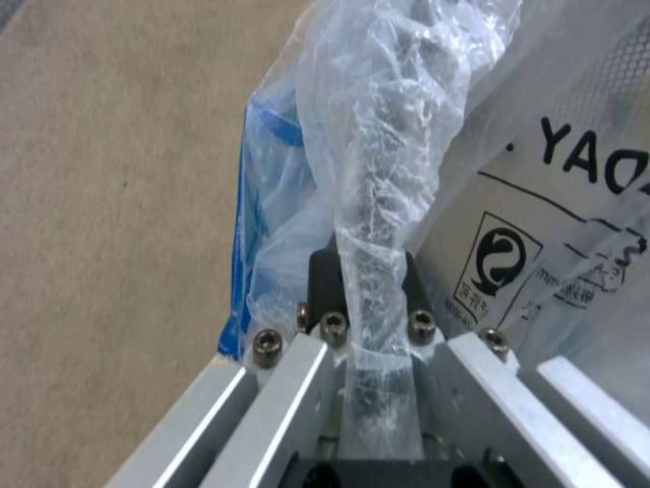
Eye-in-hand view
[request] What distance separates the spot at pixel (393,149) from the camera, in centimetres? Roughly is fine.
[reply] 10
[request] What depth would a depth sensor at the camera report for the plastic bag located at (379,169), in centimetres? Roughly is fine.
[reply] 10
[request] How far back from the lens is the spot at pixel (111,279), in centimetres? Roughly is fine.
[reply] 43
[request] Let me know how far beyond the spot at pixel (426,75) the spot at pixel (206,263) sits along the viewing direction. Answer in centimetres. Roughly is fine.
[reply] 35
